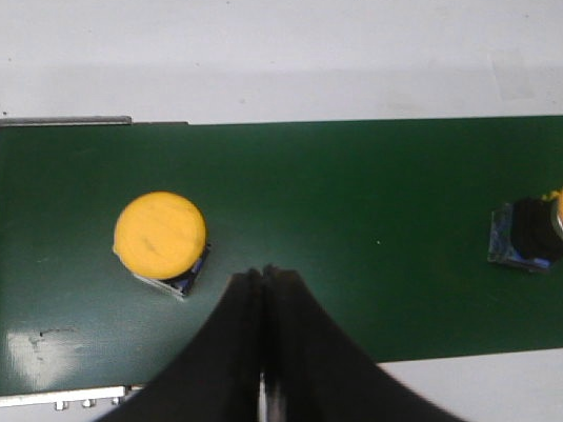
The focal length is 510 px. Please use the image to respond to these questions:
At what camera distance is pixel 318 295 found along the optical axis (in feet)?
0.98

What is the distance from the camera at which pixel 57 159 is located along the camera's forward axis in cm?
29.4

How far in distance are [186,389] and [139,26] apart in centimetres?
38.2

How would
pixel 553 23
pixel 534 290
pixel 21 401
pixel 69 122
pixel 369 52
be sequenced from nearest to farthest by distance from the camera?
1. pixel 21 401
2. pixel 69 122
3. pixel 534 290
4. pixel 369 52
5. pixel 553 23

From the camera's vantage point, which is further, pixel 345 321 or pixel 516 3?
pixel 516 3

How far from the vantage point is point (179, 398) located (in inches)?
2.71

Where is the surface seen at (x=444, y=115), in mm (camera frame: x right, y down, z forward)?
(130, -77, 416)

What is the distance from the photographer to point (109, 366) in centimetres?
27.2

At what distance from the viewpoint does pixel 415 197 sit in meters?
0.32

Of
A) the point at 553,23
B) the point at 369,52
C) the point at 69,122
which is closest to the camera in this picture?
the point at 69,122

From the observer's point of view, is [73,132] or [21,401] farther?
[73,132]

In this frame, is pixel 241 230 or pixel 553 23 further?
pixel 553 23

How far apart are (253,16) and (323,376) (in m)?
0.39

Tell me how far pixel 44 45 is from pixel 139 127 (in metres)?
0.14

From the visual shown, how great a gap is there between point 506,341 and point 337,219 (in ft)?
0.39

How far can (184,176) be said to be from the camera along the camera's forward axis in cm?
30.4

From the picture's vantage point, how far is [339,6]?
1.419 ft

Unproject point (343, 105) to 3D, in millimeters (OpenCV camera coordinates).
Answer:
(49, -83, 407)

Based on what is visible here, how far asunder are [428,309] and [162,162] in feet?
0.58

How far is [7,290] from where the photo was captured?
0.27 metres

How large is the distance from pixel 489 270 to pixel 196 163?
18.7 cm

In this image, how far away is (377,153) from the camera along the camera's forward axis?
32.6cm

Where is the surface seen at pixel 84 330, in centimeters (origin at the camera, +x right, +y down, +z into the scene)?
(-10.4, 6.3, 27.4)
